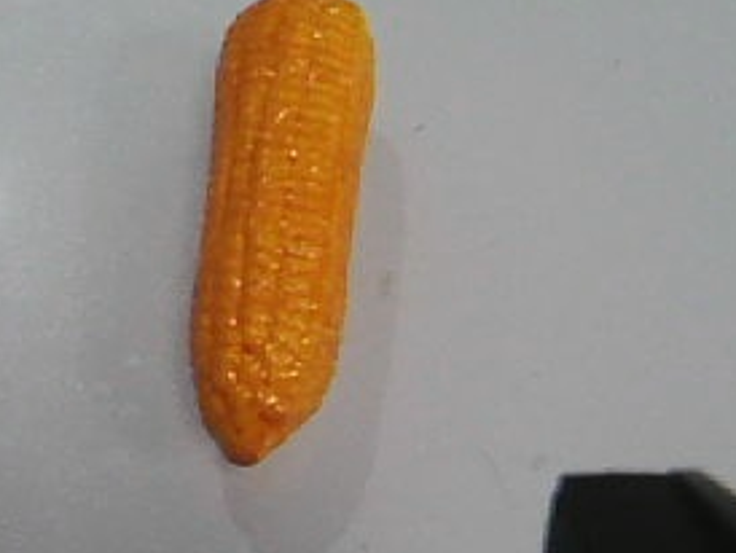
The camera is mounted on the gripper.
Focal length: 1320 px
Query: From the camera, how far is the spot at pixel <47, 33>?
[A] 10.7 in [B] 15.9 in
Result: [B]
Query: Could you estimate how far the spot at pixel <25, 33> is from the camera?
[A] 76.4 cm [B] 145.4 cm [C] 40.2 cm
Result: [C]
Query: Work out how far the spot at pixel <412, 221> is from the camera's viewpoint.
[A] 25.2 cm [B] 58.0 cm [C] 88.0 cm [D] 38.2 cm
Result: [D]
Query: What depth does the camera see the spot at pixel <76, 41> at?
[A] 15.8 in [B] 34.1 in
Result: [A]
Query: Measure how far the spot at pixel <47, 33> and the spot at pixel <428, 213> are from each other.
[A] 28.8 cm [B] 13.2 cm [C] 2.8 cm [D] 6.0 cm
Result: [B]
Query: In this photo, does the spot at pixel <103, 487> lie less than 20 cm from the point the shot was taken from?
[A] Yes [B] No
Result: [B]
